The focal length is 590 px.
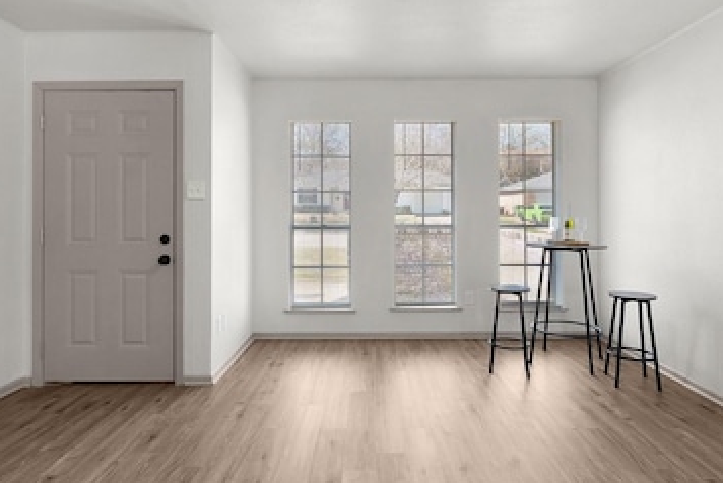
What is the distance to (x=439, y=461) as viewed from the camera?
303cm

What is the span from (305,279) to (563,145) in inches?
114

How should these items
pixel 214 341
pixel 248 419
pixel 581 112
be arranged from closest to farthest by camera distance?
pixel 248 419, pixel 214 341, pixel 581 112

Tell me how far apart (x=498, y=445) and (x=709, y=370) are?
5.88 feet

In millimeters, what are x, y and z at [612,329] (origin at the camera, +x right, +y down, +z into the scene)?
(2095, 727, 4916)

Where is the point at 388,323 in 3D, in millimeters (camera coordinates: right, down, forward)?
(278, 800, 5887)

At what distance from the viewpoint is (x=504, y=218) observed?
5.89 m

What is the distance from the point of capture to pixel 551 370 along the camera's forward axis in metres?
4.75

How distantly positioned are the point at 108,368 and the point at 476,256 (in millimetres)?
3382

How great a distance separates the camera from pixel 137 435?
11.2 ft

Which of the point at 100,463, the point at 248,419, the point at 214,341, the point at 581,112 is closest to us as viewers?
the point at 100,463

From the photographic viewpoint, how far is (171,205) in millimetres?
4334

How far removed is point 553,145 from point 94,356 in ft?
14.9

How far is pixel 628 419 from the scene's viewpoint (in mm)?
3599

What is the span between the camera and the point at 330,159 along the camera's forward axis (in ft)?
19.3

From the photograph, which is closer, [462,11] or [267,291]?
[462,11]

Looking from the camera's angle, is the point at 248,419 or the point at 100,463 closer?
the point at 100,463

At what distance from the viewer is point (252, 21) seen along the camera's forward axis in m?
4.01

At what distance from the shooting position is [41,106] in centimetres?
430

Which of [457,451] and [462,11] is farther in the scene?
[462,11]

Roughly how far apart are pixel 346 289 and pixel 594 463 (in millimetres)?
3325

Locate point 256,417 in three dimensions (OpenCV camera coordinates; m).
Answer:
(-0.64, 1.07, 3.71)

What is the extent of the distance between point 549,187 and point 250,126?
3.04 meters
